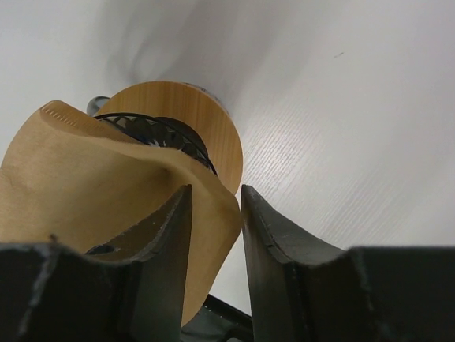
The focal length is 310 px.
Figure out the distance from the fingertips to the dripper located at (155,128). about 0.042 m
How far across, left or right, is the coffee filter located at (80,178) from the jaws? 0.064 m left
